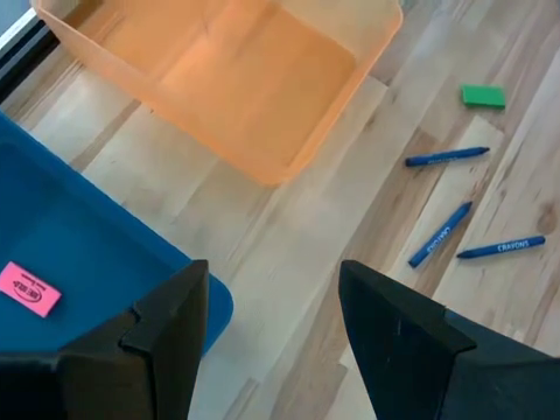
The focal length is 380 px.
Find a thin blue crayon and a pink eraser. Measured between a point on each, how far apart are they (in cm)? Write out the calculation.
Thin blue crayon: pixel (522, 244), depth: about 34.4 cm
Pink eraser: pixel (16, 281), depth: about 28.8 cm
Difference across the image: about 43.0 cm
Depth difference = 34.4 - 28.8 = 5.6 cm
Total distance = sqrt(difference across the image^2 + depth difference^2) = sqrt(43.0^2 + 5.6^2) = 43.4 cm
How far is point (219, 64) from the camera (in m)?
0.358
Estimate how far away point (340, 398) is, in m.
0.303
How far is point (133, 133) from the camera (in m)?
0.334
